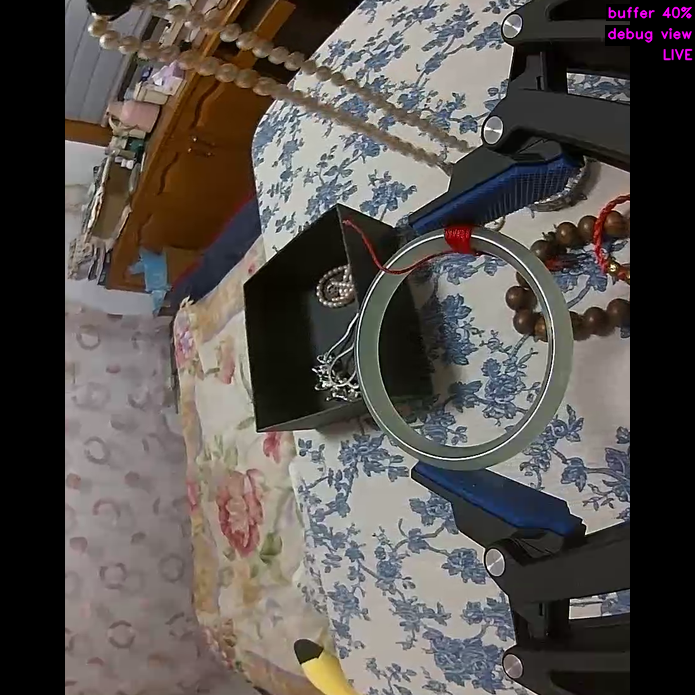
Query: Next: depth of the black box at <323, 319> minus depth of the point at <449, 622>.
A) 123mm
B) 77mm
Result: A
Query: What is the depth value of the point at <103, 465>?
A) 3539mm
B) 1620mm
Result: B
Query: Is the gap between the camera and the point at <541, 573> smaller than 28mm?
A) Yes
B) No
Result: B
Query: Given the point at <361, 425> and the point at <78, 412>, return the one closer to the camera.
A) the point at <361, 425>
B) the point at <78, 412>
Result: A
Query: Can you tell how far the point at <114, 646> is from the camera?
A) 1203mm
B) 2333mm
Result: A
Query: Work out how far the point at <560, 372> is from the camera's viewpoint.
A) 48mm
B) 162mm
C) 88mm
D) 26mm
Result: C
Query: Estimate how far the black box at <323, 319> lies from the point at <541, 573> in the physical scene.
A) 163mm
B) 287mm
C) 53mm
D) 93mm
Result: B
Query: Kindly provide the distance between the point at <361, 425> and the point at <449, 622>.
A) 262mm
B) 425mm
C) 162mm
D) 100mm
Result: C
